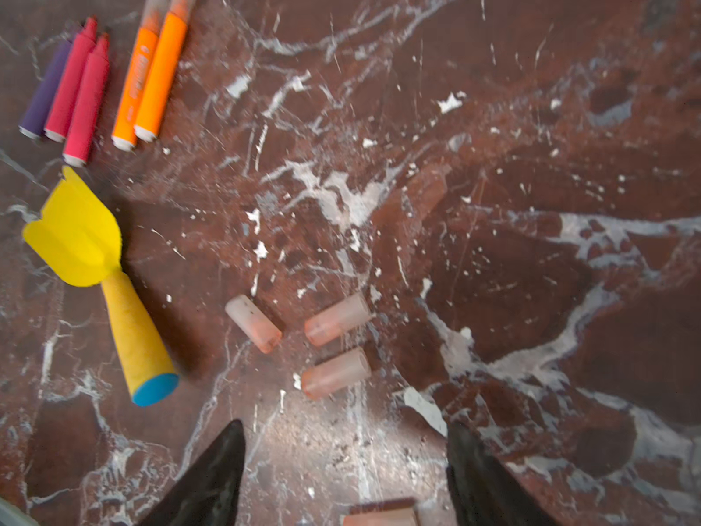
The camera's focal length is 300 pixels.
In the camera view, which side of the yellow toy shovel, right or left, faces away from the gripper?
Left

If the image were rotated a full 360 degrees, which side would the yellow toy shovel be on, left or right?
Left

